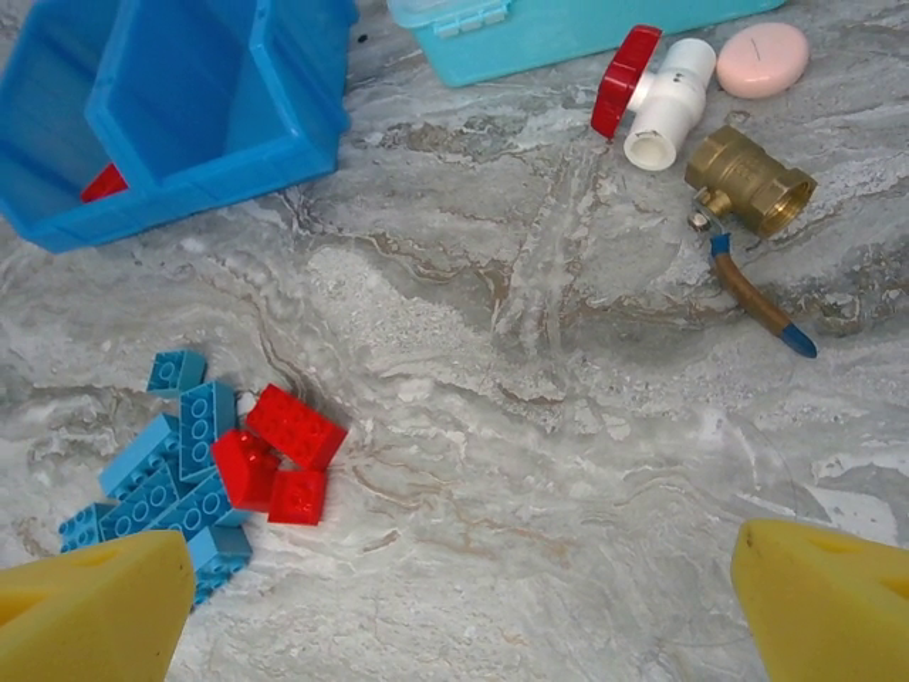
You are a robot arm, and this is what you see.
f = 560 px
[request] Estimate the camera's range to the PVC ball valve at pixel x=668, y=98. Answer in centimeters.
[reply] Roughly 31.7 centimeters
[request] 6.7 centimeters wide hole, the red lego at pixel x=294, y=429 pass or not
(yes/no)
[reply] Yes
[request] Along its longest axis, how long is the brass fitting at pixel x=736, y=178 (centimeters)?
[reply] Roughly 6.4 centimeters
[request] From where this photo was taken, how far away is the brass fitting at pixel x=736, y=178 (centimeters)?
[reply] Roughly 28.9 centimeters
